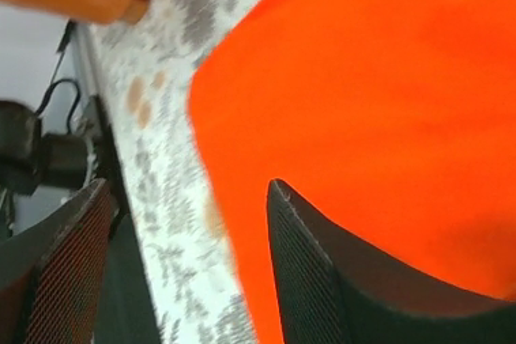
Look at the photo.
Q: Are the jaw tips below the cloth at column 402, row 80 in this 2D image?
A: yes
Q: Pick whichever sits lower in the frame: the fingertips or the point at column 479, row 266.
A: the point at column 479, row 266
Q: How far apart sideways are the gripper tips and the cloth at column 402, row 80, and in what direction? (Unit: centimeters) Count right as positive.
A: +9.5
